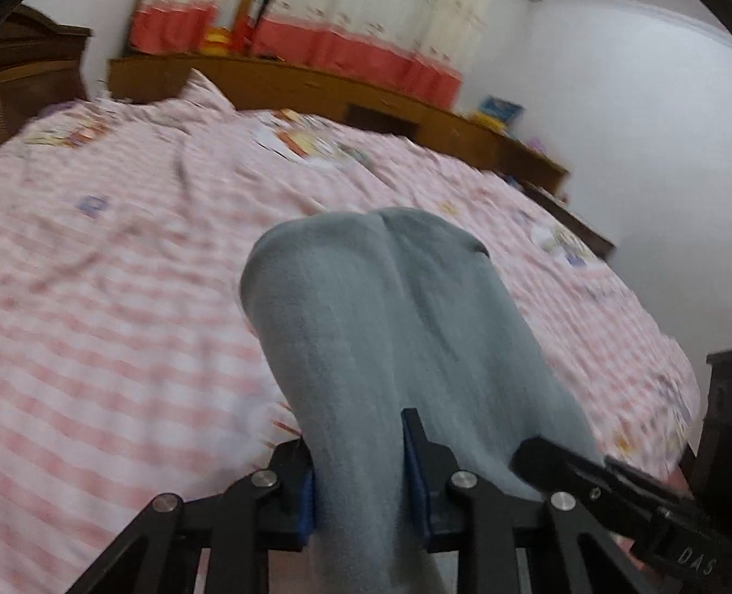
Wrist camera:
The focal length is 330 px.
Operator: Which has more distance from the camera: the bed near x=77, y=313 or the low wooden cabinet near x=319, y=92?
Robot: Of the low wooden cabinet near x=319, y=92 and the bed near x=77, y=313, the one sitting further away is the low wooden cabinet.
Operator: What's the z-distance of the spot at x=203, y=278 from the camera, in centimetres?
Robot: From the viewpoint of this photo, the spot at x=203, y=278 is 33.0 cm away.
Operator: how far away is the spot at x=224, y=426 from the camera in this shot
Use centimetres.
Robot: The spot at x=224, y=426 lies at roughly 19.9 cm from the camera.
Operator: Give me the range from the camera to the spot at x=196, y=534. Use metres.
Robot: The spot at x=196, y=534 is at a depth of 0.055 m.
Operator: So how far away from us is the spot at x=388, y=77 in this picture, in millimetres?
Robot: The spot at x=388, y=77 has a depth from the camera of 2230 mm.
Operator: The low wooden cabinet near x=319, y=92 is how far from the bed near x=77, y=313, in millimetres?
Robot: Measured point to point, the bed near x=77, y=313 and the low wooden cabinet near x=319, y=92 are 2185 mm apart.
